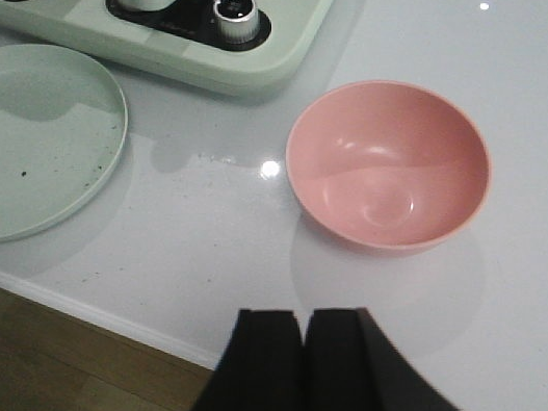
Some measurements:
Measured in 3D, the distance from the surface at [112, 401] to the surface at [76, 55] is 825 millimetres.
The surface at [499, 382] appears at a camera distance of 315 millimetres.
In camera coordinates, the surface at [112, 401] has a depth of 1054 millimetres.
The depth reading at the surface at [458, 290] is 346 millimetres.
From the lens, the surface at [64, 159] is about 402 millimetres away.
